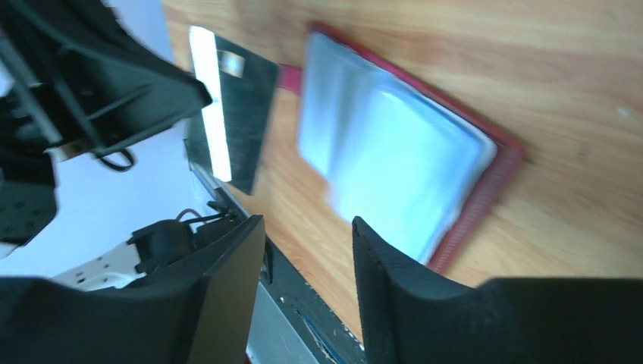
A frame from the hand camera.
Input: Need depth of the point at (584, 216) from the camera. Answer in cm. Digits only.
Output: 12.1
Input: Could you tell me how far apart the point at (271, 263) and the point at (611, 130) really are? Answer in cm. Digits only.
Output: 40.7
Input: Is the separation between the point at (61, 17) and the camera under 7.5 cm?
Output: no
